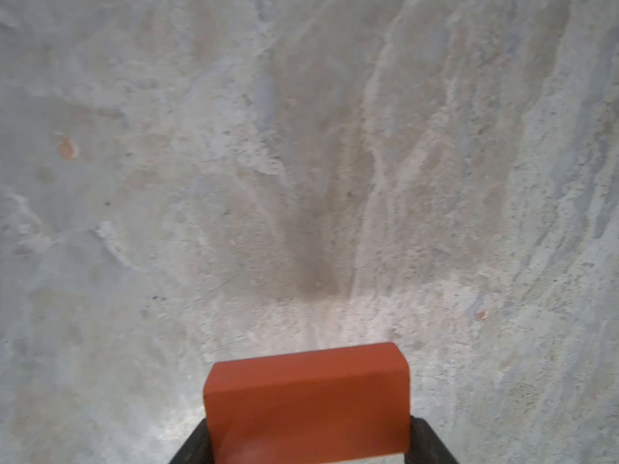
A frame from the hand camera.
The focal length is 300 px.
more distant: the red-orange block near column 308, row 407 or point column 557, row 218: point column 557, row 218
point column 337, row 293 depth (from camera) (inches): 5.5
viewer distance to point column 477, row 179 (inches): 5.4
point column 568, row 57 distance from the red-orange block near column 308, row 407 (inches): 6.6
